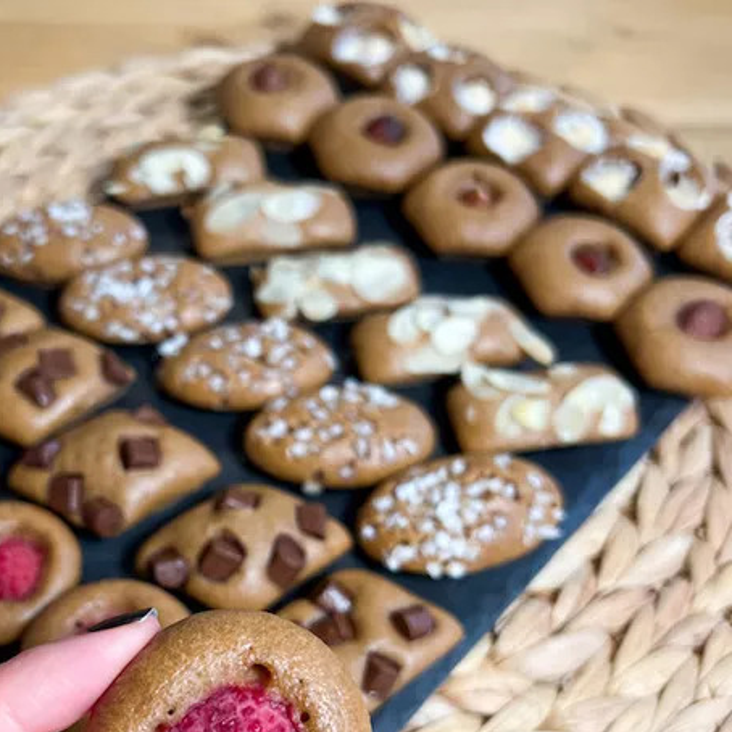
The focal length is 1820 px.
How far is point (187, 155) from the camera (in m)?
0.507
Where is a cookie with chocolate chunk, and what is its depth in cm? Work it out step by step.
Location: (242, 547)
Edge pixels: (137, 565), (345, 529)
Size in the image = sqrt((345 - 137)**2 + (565 - 529)**2) = 211 px
Actual size ~ 4.9 cm
Distance from the camera = focal length * actual size / size in the image = 1820 * 4.9 / 211 = 42.3 cm
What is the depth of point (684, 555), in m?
0.431
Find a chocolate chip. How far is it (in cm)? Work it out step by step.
Location: (286, 561)
Edge pixels: (281, 587), (289, 537)
Size in the image = sqrt((289 - 281)**2 + (587 - 537)**2) = 51 px
Actual size ~ 1.2 cm
Distance from the camera = focal length * actual size / size in the image = 1820 * 1.2 / 51 = 42.8 cm
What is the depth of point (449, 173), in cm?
50.1
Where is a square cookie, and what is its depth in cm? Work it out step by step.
Location: (113, 469)
Edge pixels: (10, 486), (213, 455)
Size in the image = sqrt((213 - 10)**2 + (486 - 455)**2) = 205 px
Actual size ~ 4.9 cm
Distance from the camera = focal length * actual size / size in the image = 1820 * 4.9 / 205 = 43.5 cm
